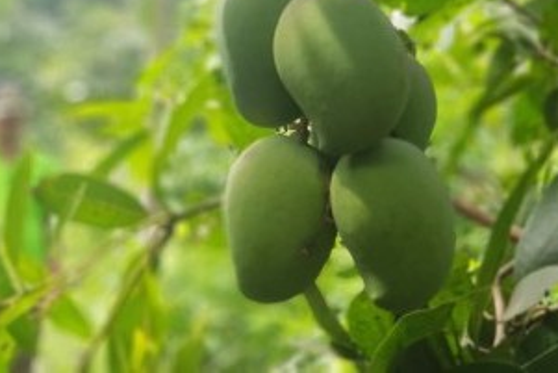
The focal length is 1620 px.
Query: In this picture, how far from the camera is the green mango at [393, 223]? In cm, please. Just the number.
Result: 106.3
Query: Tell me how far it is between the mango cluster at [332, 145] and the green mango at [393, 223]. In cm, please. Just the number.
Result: 6.7
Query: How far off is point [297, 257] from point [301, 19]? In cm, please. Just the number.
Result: 15.9
